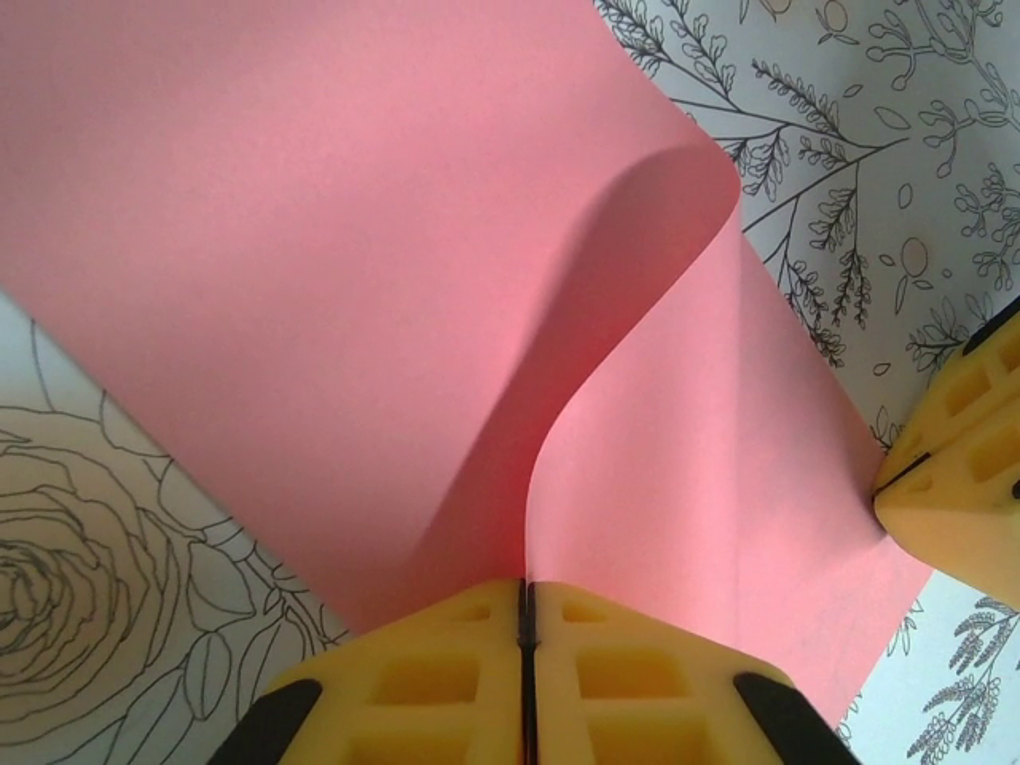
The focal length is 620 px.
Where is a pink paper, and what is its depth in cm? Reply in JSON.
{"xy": [345, 239], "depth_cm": 8.9}
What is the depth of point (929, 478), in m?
0.115
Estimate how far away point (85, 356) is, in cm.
7.7
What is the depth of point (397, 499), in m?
0.091
